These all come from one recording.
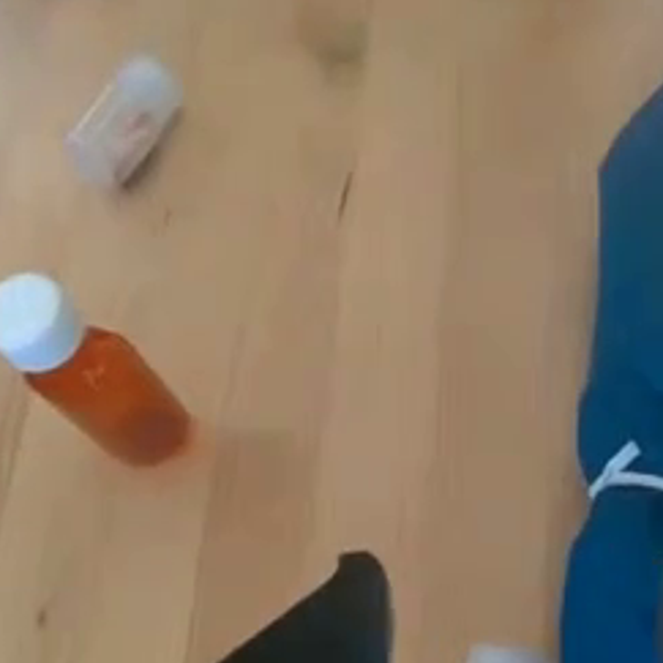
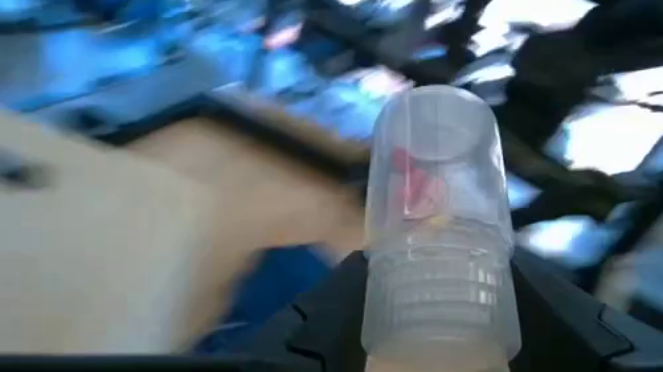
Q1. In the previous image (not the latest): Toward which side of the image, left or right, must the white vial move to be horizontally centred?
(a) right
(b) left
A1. a

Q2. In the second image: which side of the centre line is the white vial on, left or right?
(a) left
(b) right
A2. b

